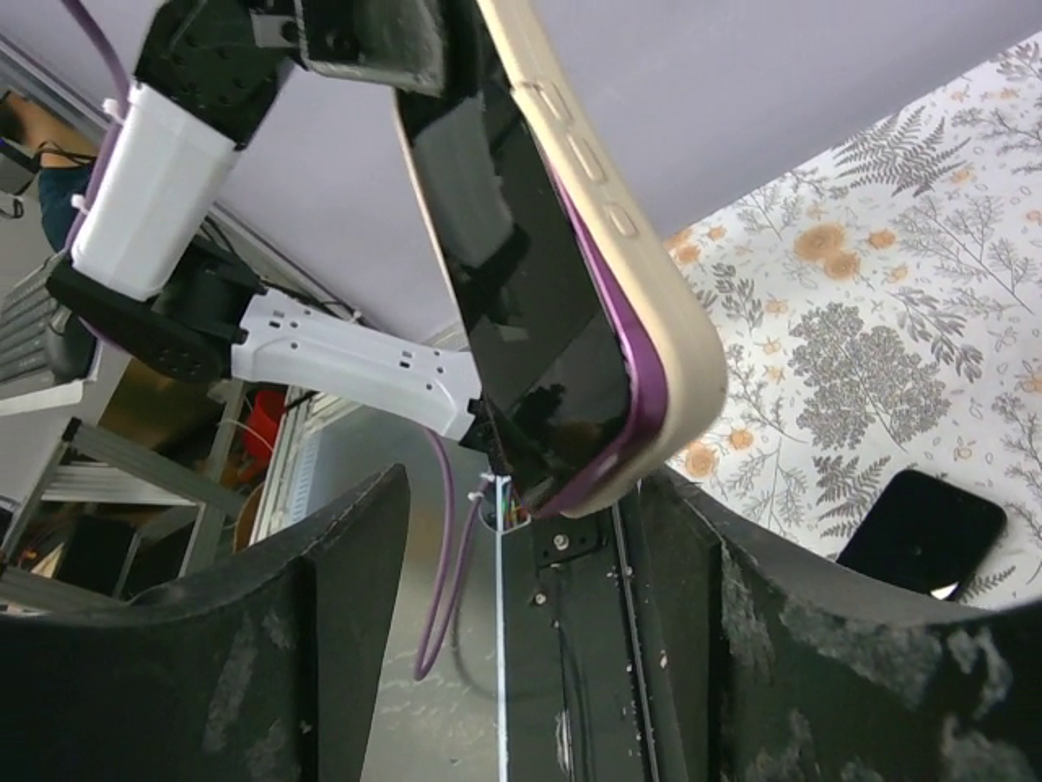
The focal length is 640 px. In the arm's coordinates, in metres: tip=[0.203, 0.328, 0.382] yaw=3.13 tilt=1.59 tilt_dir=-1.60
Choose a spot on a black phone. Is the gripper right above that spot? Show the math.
Black phone: pixel (928, 533)
Going straight down, the gripper lands at: (519, 480)
Error right in the image: about 0.083 m
Error up in the image: about 0.124 m, ignoring height (the point only appears below the landing spot because of the viewpoint)
Image right, in the arm's axes = (cos(yaw), sin(yaw)) = (cos(3.13), sin(3.13)) = (-1.000, 0.012)
Image up, in the arm's axes = (-sin(yaw), cos(yaw)) = (-0.012, -1.000)
Move = error right * image right + error up * image up = 0.083 * (-1.000, 0.012) + 0.124 * (-0.012, -1.000) = (-0.084, -0.123) m
Target = tip + move = (0.203, 0.328) + (-0.084, -0.123) = (0.119, 0.205) m
Distance to move = sqrt((-0.084)^2 + (-0.123)^2) = 0.149 m
Lined up (within 0.02 m)? 0.149 >= 0.02, so no
